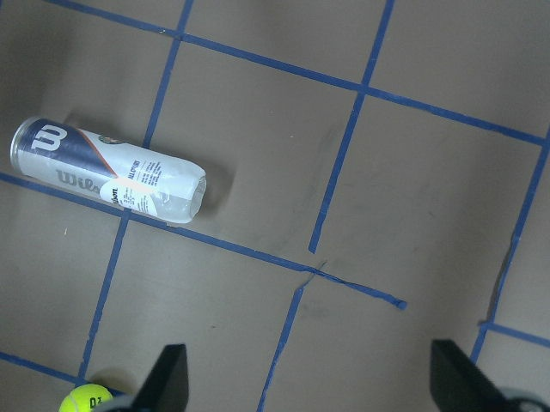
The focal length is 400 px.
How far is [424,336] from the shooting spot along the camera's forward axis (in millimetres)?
509

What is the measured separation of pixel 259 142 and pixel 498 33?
31.8cm

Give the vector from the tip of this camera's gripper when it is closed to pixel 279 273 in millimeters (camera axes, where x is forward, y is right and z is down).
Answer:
(353, -7, 27)

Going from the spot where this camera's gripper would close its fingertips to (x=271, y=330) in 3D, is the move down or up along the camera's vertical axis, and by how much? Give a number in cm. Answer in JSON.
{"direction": "down", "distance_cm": 10.2}

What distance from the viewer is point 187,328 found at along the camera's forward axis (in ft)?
1.723

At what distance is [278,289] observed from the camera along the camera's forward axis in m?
0.515

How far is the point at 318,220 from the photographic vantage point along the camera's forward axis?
507mm

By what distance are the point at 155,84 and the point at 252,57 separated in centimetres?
12.8

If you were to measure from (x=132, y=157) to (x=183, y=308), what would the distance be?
20.7cm

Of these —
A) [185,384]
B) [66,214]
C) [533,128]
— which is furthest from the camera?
[66,214]

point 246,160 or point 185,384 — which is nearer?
point 185,384

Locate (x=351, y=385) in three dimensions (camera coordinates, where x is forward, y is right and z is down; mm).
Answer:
(518, 97, 232)

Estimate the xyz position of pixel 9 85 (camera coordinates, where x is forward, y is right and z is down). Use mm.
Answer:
(519, -348, -160)

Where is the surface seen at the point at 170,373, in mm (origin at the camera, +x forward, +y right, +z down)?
(124, -33, 52)

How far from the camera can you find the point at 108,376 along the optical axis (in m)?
0.535

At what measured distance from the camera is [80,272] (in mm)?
529

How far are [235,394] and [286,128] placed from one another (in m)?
0.354

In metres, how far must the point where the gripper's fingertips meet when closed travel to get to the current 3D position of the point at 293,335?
0.374

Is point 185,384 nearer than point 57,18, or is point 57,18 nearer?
point 185,384

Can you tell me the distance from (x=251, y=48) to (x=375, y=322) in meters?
0.381

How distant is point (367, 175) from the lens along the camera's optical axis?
0.500 meters

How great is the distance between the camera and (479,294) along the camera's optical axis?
0.501m

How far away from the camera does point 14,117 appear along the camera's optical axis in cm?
52.1

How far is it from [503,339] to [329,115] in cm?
35.8

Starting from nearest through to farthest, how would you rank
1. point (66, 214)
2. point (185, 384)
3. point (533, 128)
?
point (185, 384) → point (533, 128) → point (66, 214)

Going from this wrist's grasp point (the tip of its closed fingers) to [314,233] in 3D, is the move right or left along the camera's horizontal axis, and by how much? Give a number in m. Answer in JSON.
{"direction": "right", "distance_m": 0.036}
